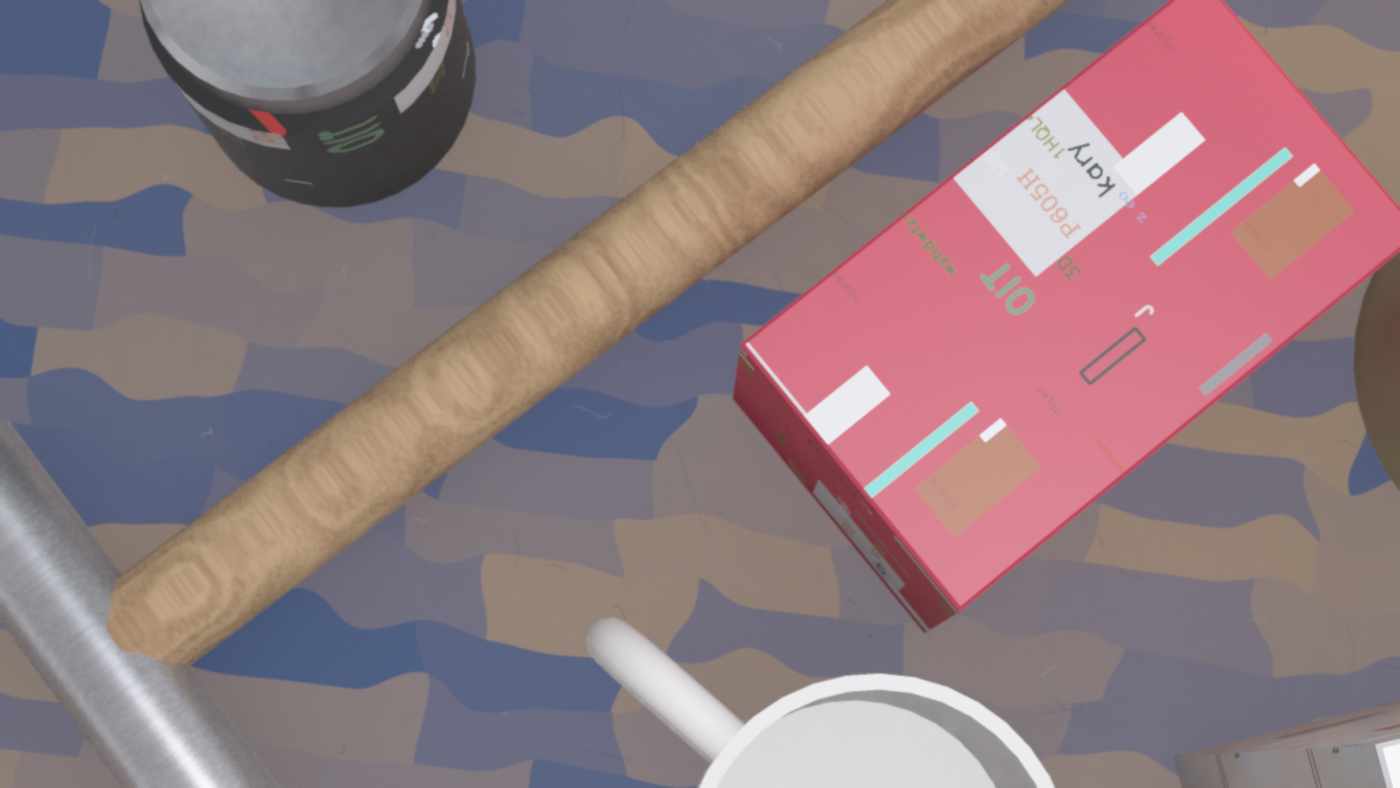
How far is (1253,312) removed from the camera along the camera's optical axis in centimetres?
55.8

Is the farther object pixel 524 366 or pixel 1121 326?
pixel 524 366

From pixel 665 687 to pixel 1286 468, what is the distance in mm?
163

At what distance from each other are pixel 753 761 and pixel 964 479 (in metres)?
0.102

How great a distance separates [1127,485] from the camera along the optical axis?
634 mm

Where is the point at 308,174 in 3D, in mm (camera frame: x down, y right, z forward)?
(-47, -83, 601)

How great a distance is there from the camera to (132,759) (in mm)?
600

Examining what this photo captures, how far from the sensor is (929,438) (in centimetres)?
55.4

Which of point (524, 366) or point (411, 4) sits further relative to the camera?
point (524, 366)

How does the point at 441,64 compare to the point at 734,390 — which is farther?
the point at 734,390

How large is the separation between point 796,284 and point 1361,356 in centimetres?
12.7

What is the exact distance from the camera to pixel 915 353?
556 millimetres

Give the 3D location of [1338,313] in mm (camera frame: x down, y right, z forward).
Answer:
(-18, 144, 640)

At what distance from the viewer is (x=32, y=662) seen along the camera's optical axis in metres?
0.610

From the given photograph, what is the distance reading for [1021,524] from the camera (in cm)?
55.2

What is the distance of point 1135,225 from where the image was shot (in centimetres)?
56.0

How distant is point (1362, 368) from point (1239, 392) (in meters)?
0.027
